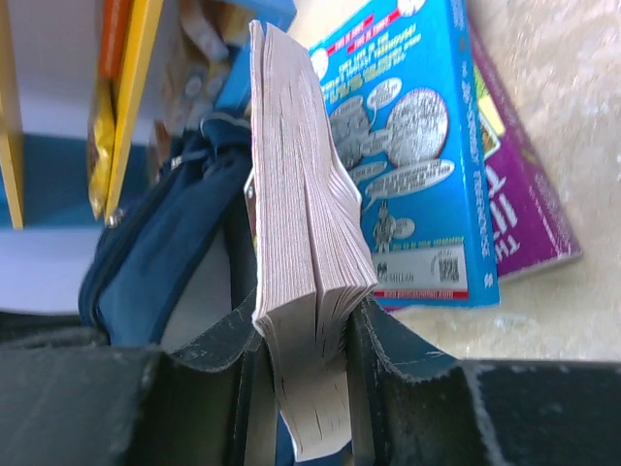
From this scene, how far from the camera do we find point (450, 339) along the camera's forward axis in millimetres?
258

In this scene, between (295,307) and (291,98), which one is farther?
(291,98)

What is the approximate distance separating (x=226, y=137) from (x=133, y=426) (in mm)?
382

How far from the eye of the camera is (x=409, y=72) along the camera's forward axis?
0.220 metres

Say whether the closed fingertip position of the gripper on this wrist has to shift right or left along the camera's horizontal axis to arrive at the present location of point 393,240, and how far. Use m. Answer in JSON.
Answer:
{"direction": "right", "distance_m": 0.047}

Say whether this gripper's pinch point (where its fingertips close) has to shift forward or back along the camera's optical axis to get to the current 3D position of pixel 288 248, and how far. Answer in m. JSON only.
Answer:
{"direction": "back", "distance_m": 0.047}

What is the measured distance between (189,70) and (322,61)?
0.982 feet

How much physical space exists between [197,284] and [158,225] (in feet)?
0.188

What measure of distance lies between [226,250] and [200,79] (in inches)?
11.58

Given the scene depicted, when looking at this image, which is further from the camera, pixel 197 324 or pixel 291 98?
pixel 197 324

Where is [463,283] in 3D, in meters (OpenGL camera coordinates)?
(0.074, -0.023, -0.195)

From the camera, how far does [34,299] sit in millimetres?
715

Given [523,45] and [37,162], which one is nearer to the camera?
[523,45]

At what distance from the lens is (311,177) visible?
12.2cm

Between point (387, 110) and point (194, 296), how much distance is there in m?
0.207

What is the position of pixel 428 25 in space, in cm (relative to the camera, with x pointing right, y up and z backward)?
(6.1, 11.8, -20.9)

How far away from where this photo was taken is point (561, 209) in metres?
0.195

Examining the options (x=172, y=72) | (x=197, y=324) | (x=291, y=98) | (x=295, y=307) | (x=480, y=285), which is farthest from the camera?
(x=172, y=72)

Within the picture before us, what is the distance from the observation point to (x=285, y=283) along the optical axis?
9.6 centimetres

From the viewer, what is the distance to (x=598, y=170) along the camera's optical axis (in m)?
0.184

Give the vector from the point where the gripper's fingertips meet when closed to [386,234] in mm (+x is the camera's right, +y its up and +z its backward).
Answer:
(44, 21, -88)

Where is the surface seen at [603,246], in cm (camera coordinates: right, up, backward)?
(13.9, -0.3, -18.4)

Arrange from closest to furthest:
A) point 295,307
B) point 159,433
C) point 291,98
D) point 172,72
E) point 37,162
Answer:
point 159,433 < point 295,307 < point 291,98 < point 172,72 < point 37,162

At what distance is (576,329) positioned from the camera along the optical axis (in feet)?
0.637

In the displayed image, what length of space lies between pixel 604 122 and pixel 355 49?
153 millimetres

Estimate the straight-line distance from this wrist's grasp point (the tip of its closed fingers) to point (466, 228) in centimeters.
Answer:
9.2

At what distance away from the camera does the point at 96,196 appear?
2.125ft
